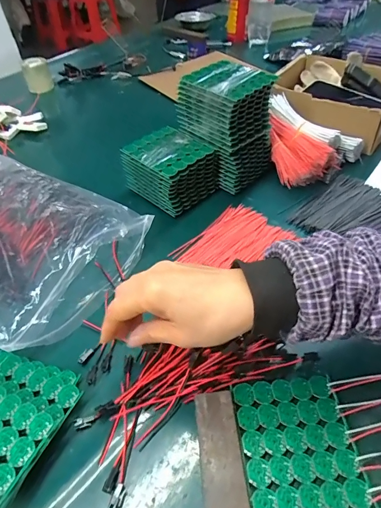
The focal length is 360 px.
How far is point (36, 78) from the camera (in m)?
0.878
